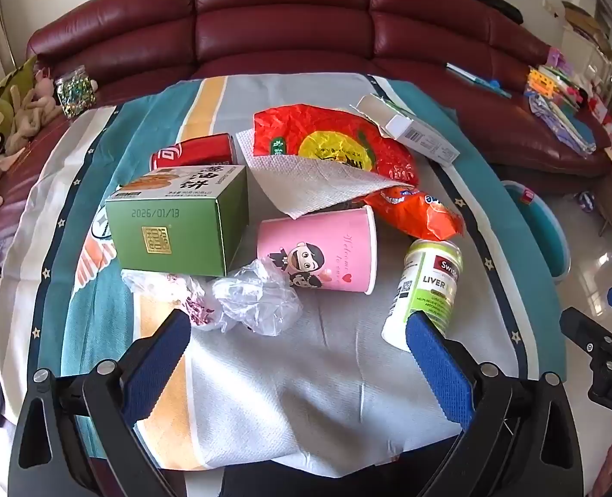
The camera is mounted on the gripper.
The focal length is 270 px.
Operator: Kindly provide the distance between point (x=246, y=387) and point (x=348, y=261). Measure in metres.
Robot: 0.125 meters
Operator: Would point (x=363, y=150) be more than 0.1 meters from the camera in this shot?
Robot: yes
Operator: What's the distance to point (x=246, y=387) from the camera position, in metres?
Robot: 0.184 meters
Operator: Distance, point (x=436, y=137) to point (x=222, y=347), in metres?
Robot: 0.329 meters
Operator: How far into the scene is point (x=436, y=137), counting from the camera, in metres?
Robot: 0.283 meters
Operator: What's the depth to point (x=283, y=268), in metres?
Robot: 0.199 meters
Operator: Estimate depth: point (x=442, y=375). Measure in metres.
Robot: 0.075 meters
